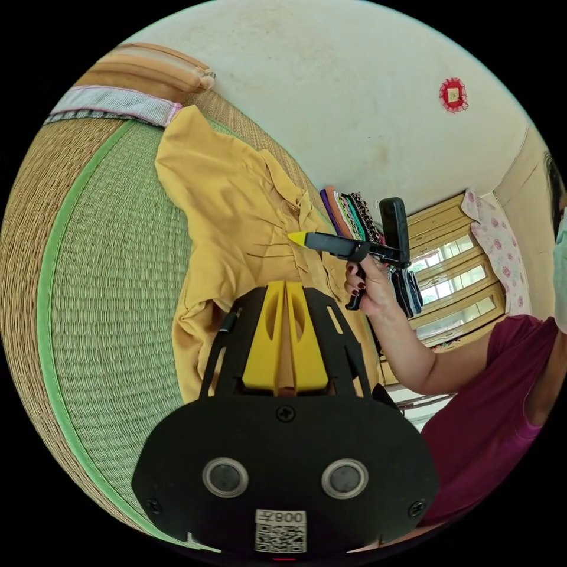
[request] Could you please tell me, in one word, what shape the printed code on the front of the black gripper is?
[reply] Square
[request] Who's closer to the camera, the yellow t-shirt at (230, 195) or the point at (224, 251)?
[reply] The point at (224, 251).
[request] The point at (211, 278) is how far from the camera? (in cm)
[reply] 11.9 centimetres.
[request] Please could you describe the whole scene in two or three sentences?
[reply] A yellow garment is spread out on a green and tan woven mat, with a black gripper with yellow jaws in the foreground. On the right, a person in a dark magenta top holds another yellow-tipped gripping tool, with a row of colourful folded fabrics behind it. A pale wall with a small red decoration and a window can be seen in the background.
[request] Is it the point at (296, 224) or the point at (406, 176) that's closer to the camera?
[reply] The point at (296, 224).
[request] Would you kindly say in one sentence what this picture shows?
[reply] A fisheye view shows a black and yellow gripper over a yellow garment laid on a woven mat, while a person holds a similar gripping tool nearby.
